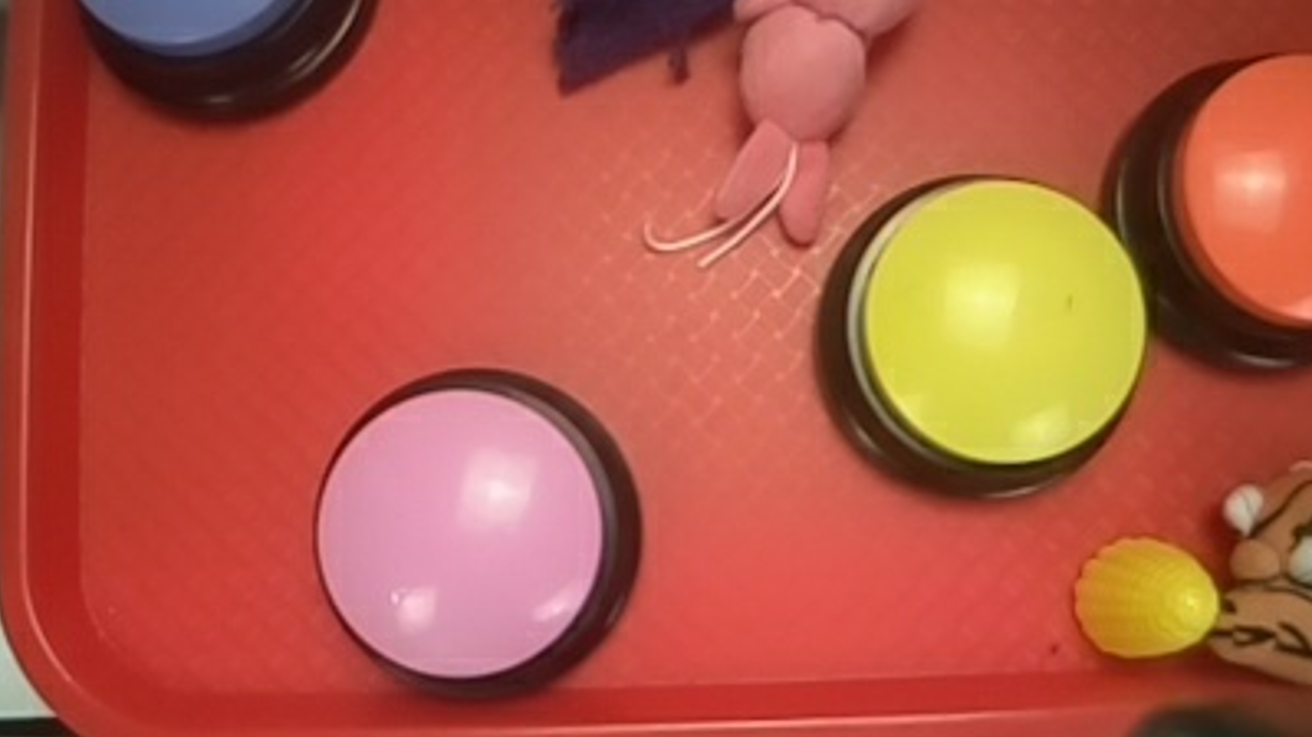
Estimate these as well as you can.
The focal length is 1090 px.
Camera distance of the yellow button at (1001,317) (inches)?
Its depth is about 10.0 inches.
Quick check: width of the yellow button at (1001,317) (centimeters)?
About 7.0 centimeters, judging by the image.
